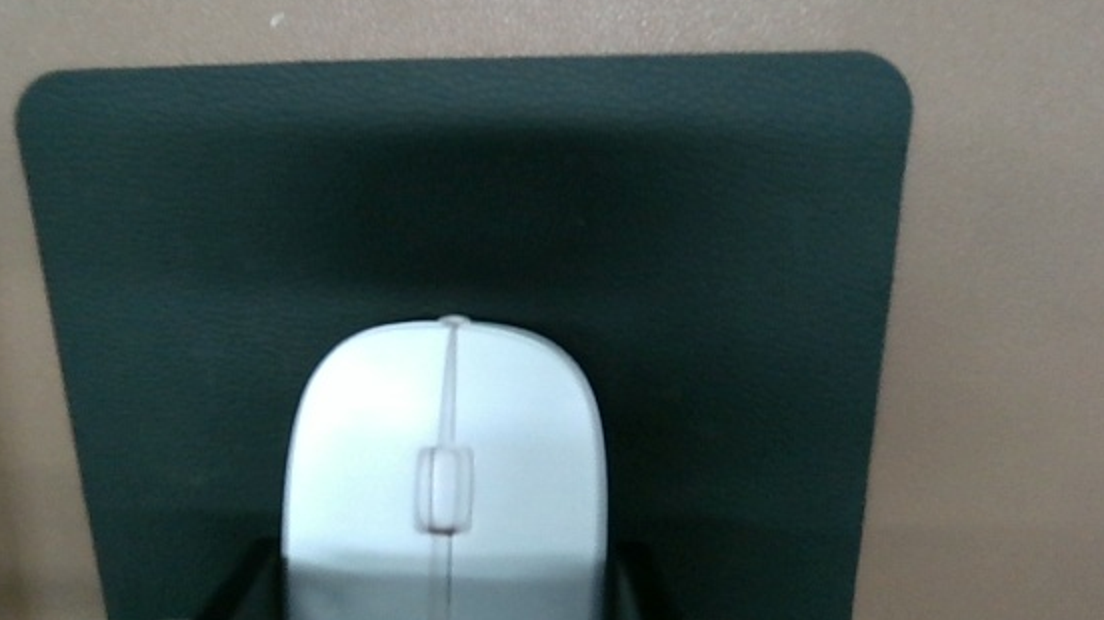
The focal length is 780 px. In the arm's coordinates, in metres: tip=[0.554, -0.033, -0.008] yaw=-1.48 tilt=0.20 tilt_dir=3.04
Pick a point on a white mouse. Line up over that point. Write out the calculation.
White mouse: pixel (445, 533)
Spot straight below the gripper: (449, 575)
Gap right in the image ≈ 0.002 m
Gap up in the image ≈ 0.024 m
Image right, in the arm's axes = (cos(yaw), sin(yaw)) = (cos(-1.48), sin(-1.48)) = (0.091, -0.996)
Image up, in the arm's axes = (-sin(yaw), cos(yaw)) = (0.996, 0.091)
Move = gap right * image right + gap up * image up = 0.002 * (0.091, -0.996) + 0.024 * (0.996, 0.091) = (0.024, 0.000) m
Target = tip + move = (0.554, -0.033) + (0.024, 0.000) = (0.578, -0.033) m
Length of the move = sqrt(0.024^2 + 0.000^2) = 0.024 m
Already lined up (within 0.02 m)? 0.024 >= 0.02, so no
